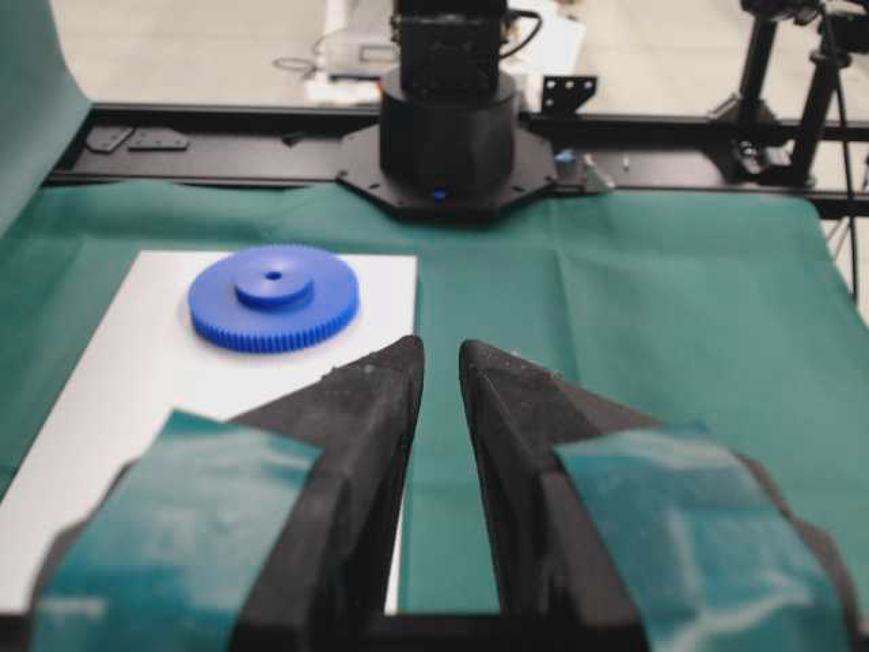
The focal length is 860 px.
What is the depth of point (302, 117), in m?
0.722
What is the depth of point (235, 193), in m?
0.631
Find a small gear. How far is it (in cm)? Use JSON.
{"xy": [269, 299], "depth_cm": 48.1}
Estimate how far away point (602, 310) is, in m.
0.525
